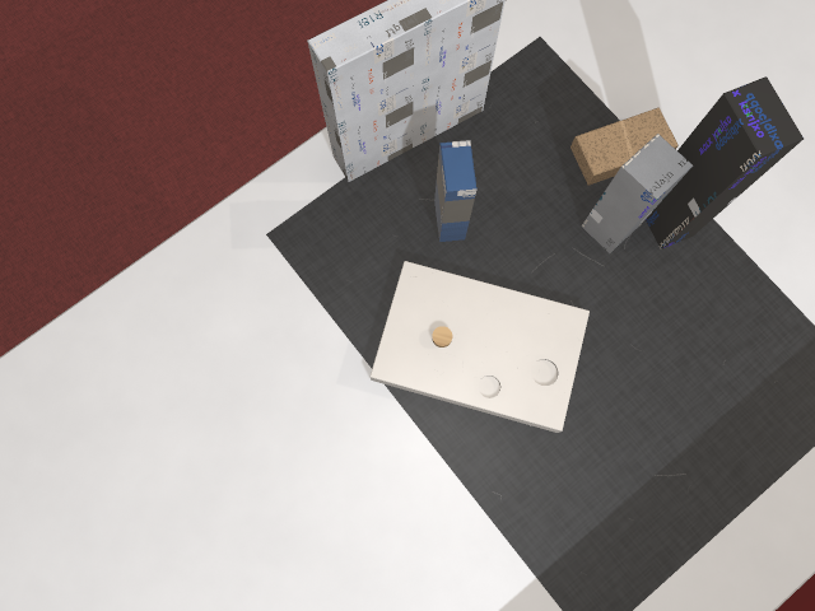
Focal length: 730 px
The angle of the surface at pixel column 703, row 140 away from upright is 0 degrees.
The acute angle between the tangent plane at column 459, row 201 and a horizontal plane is 90 degrees.
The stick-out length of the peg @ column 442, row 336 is 0.7 cm.
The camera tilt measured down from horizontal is 76 degrees.
